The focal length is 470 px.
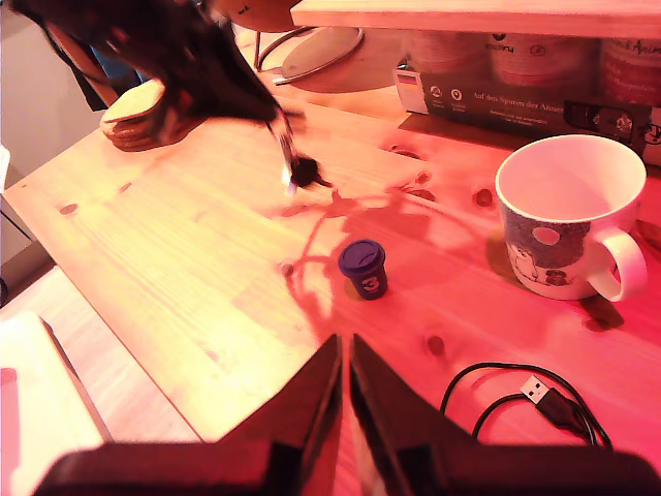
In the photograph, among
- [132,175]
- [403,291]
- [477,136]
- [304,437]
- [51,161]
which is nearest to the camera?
[304,437]

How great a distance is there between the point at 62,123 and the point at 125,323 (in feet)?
5.756

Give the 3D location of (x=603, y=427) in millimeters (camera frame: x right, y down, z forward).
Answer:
(150, 101, 265)

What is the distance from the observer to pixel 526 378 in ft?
0.976

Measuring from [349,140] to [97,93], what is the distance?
79.5 centimetres

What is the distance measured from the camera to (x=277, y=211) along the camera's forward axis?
1.655ft

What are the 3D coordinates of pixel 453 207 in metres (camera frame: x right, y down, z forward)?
(0.106, -0.037, 0.426)

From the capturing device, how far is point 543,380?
293mm

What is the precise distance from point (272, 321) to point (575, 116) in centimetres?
31.5

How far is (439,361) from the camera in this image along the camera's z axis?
324 mm

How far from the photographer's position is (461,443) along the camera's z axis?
76 millimetres

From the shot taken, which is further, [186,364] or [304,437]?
[186,364]

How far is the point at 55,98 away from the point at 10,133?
0.684 feet

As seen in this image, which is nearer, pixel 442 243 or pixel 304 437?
pixel 304 437

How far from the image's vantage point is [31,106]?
5.790 feet

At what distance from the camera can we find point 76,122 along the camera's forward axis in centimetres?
190.0

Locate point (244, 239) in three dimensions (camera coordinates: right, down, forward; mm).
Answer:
(-96, -9, 489)

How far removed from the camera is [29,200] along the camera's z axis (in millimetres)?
721

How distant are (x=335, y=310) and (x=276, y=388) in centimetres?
7.7

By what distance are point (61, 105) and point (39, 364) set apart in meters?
1.745

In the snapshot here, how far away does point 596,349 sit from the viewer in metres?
0.297

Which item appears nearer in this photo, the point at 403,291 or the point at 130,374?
the point at 403,291

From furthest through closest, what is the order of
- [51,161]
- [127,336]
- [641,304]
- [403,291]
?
1. [51,161]
2. [127,336]
3. [403,291]
4. [641,304]
